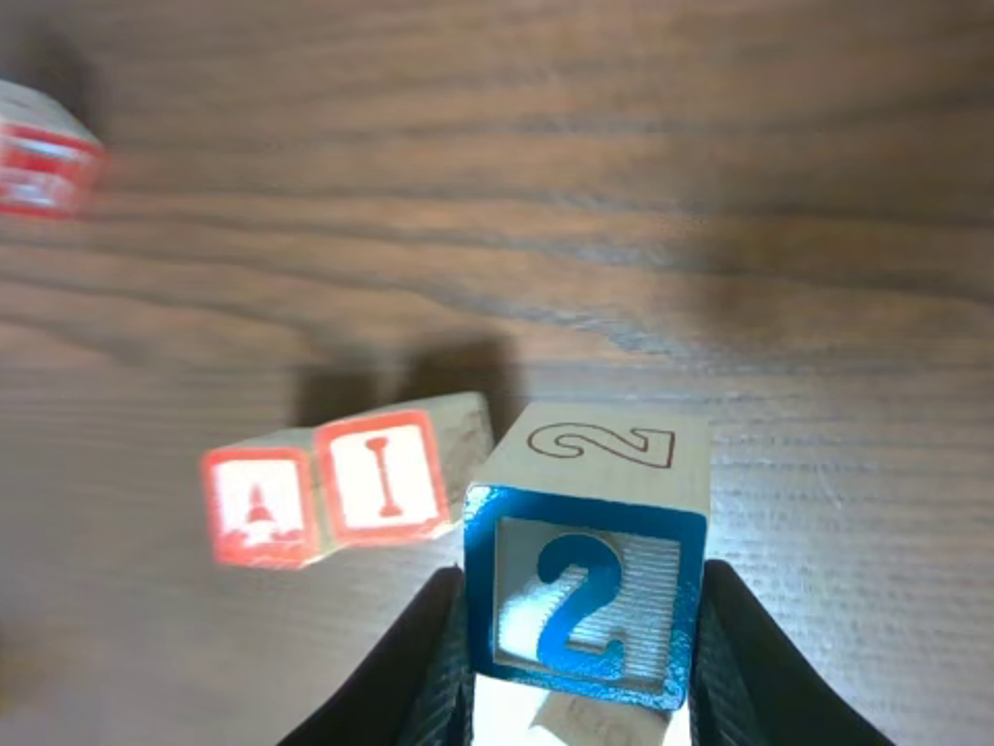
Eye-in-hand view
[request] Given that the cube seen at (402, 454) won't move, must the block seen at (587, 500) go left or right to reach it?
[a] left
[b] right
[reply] a
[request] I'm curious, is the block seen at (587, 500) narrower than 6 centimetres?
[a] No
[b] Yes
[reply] b
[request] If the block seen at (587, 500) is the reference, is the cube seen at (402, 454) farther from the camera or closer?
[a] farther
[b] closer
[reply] a
